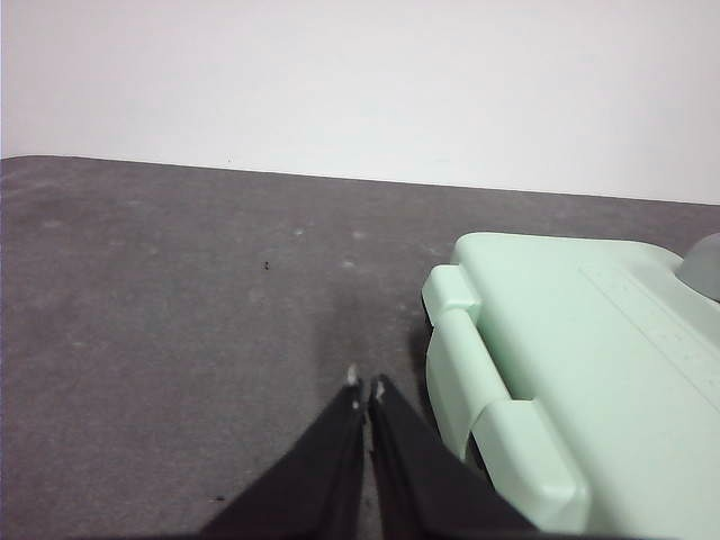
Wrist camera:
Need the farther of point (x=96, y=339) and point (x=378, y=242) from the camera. point (x=378, y=242)
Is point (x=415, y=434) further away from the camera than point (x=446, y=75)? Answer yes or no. no
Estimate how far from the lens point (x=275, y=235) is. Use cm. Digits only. 51.8
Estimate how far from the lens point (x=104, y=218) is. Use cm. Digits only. 50.7
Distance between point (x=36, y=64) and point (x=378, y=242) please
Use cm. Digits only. 45.6
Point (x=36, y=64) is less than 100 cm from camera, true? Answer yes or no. yes
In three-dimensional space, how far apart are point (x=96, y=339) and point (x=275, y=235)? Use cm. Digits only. 21.2
